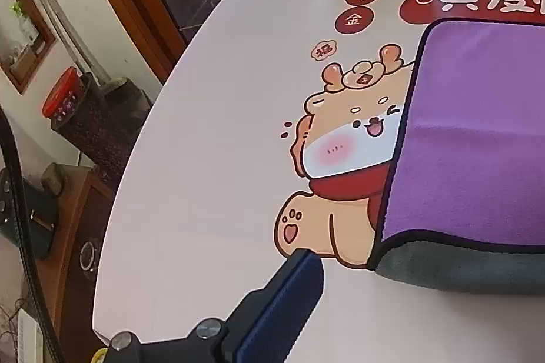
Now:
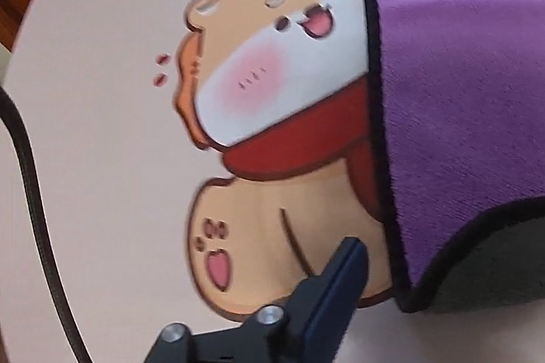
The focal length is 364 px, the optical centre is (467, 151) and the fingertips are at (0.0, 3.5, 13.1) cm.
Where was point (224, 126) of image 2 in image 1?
[314, 168]
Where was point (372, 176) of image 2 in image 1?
[378, 209]
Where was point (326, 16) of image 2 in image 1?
[380, 124]
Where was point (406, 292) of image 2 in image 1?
[373, 265]
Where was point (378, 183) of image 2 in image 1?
[379, 213]
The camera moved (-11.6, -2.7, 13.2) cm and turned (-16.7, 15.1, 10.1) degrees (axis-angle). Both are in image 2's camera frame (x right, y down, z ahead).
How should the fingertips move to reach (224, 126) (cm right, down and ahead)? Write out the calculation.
Match in image 1: (314, 168)
Lens distortion: too large to triangulate
Depth by eye ≈ 15.4 cm
Right of the camera ≈ -12.3 cm
Down from the camera ≈ -1.2 cm
Offset = (right, down, depth) − fingertips = (-12.3, -1.2, 15.4) − (0.0, 3.5, 13.1) = (-12.3, -4.7, 2.3) cm
Between the fingers? no
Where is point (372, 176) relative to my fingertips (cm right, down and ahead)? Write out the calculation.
Match in image 1: (378, 209)
Lens distortion: small
With the camera's turn undone = (378, 209) rotated by (16.7, -15.1, -10.1) degrees = (272, 128)
Shift in x = 272 − 372 = -100 px
Pixels from centre = 272 − 467 = -195 px
Depth = (focal length × move right − pixels from centre × move ahead) ÷ shift = (364 × (-11.6) − (-195) × 13.2) ÷ (-100) = (-4222.4 − (-2574)) ÷ (-100) = -1648.4 ÷ (-100) = 16.5 cm
Right of the camera = (x − centre x) × depth ÷ focal length = (372 − 467) × 16.5 ÷ 364 = -4.3 cm
Down from the camera = (y − centre y) × depth ÷ focal length = (176 − 151) × 16.5 ÷ 364 = 1.1 cm
Offset = (right, down, depth) − fingertips = (-4.3, 1.1, 16.5) − (0.0, 3.5, 13.1) = (-4.3, -2.4, 3.4) cm
Between the fingers? no
